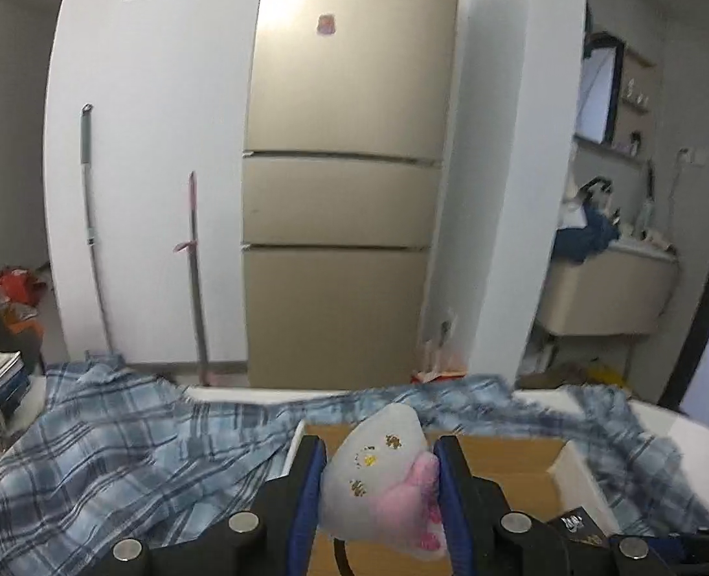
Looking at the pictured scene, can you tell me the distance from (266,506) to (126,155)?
1.606 m

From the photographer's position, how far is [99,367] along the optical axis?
1.111 feet

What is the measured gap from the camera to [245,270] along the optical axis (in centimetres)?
105.5

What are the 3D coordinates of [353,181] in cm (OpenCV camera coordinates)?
(-0.6, -28.0, 102.4)

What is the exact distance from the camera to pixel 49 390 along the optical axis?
30.5cm

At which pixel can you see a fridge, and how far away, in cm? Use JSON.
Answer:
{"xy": [348, 166], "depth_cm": 100.8}

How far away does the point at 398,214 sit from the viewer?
3.535ft

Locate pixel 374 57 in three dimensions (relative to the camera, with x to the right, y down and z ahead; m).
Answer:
(0.042, -0.601, 0.910)

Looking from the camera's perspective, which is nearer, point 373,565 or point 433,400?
point 373,565

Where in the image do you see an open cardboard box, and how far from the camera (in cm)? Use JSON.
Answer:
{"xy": [516, 464], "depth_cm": 30.8}

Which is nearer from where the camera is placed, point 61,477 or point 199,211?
point 61,477

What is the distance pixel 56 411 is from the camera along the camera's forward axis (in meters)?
0.273

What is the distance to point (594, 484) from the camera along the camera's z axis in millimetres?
255

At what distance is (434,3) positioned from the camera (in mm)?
868

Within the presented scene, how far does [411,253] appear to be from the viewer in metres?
1.119

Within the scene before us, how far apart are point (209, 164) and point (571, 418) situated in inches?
56.00

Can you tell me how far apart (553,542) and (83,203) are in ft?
5.740

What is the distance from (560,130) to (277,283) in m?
1.031

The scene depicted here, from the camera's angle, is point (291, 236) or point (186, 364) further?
point (186, 364)

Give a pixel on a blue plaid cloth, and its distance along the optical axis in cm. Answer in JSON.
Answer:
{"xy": [76, 477], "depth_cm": 23.4}
